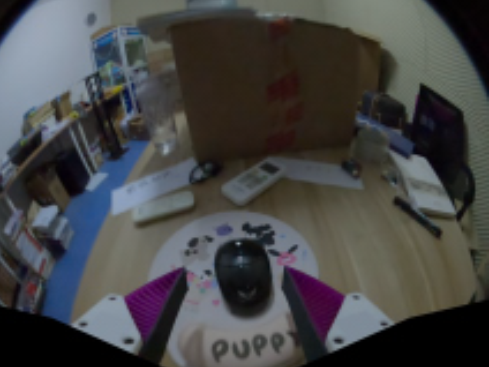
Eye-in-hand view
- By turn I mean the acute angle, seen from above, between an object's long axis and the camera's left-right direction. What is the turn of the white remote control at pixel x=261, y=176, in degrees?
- 43 deg
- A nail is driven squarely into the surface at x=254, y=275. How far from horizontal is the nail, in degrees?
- 68 deg
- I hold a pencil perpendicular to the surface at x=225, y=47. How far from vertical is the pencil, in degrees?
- 89 deg
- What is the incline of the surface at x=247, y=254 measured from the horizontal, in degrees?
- 11 deg
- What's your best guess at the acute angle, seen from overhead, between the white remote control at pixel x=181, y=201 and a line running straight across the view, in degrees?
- 20 deg
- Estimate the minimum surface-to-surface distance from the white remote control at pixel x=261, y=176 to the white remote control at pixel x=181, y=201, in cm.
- 5.2 centimetres
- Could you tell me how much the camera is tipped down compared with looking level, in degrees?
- 39 deg
